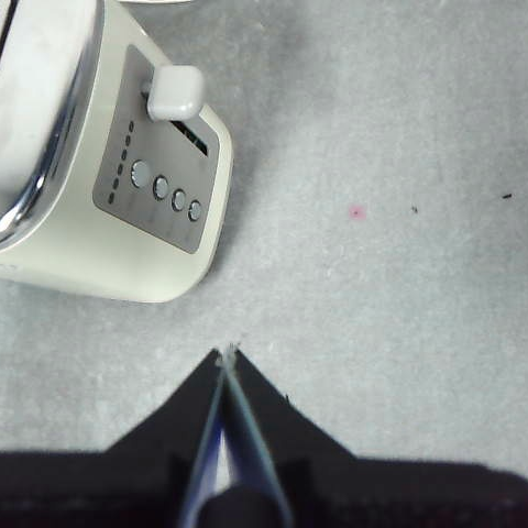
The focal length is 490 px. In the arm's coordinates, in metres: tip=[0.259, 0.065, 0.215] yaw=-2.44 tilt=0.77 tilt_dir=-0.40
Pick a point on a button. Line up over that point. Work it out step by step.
Button: at (141, 171)
Spot straight below the gripper: (361, 392)
Gap right in the image ~ -0.085 m
Gap up in the image ~ 0.107 m
Image right, in the arm's axes = (cos(yaw), sin(yaw)) = (cos(-2.44), sin(-2.44)) = (-0.764, -0.645)
Image up, in the arm's axes = (-sin(yaw), cos(yaw)) = (0.645, -0.764)
Move = gap right * image right + gap up * image up = -0.085 * (-0.764, -0.645) + 0.107 * (0.645, -0.764) = (0.134, -0.027) m
Target = tip + move = (0.259, 0.065) + (0.134, -0.027) = (0.393, 0.038) m
Distance to move = sqrt(0.134**2 + (-0.027)**2) = 0.137 m
Lined up to begin with (within 0.02 m)? 0.137 >= 0.02, so no
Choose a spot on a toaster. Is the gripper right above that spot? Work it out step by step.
Toaster: at (51, 156)
Spot straight below the gripper: (361, 392)
Gap right in the image ~ -0.094 m
Gap up in the image ~ 0.090 m
Image right, in the arm's axes = (cos(yaw), sin(yaw)) = (cos(-2.44), sin(-2.44)) = (-0.764, -0.645)
Image up, in the arm's axes = (-sin(yaw), cos(yaw)) = (0.645, -0.764)
Move = gap right * image right + gap up * image up = -0.094 * (-0.764, -0.645) + 0.090 * (0.645, -0.764) = (0.130, -0.008) m
Target = tip + move = (0.259, 0.065) + (0.130, -0.008) = (0.389, 0.057) m
Distance to move = sqrt(0.130**2 + (-0.008)**2) = 0.130 m
Lined up (within 0.02 m)? 0.130 >= 0.02, so no
